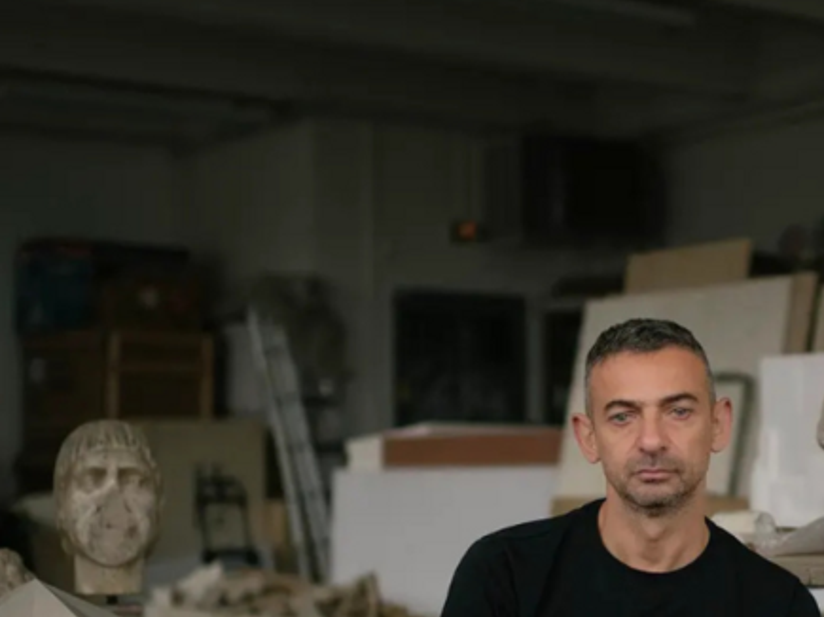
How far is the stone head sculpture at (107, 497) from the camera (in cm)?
308.0
